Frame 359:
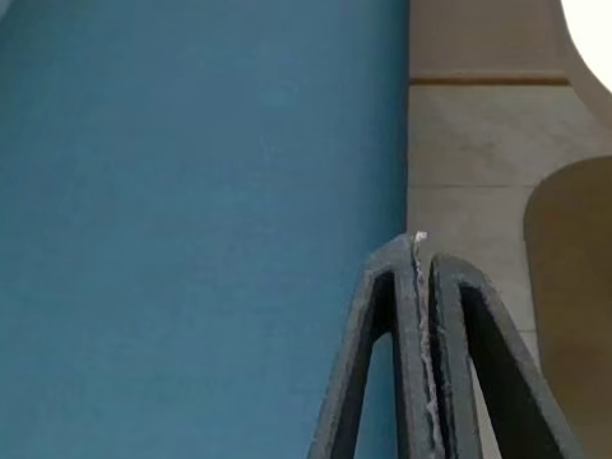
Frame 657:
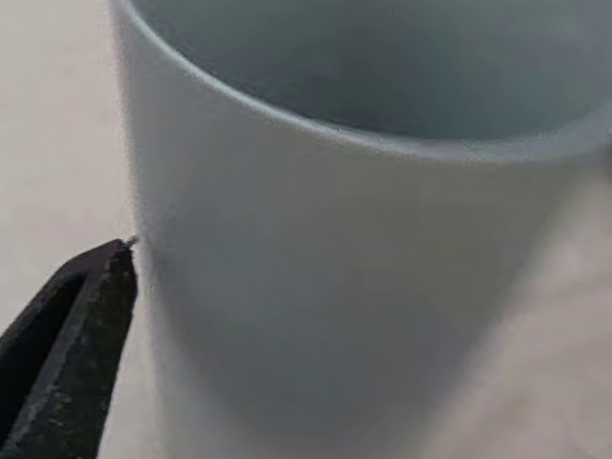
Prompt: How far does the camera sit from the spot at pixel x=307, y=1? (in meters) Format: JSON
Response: {"estimate_m": 0.159}

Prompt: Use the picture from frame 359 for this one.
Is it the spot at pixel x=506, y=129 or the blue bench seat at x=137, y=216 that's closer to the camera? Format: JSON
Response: {"estimate": "blue bench seat at x=137, y=216"}

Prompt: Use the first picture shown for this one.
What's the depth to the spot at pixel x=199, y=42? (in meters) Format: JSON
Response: {"estimate_m": 0.953}

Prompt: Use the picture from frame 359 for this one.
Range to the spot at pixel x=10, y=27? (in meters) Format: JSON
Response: {"estimate_m": 1.005}

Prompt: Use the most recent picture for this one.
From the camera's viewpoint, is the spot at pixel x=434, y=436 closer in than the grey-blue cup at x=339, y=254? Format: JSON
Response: {"estimate": false}

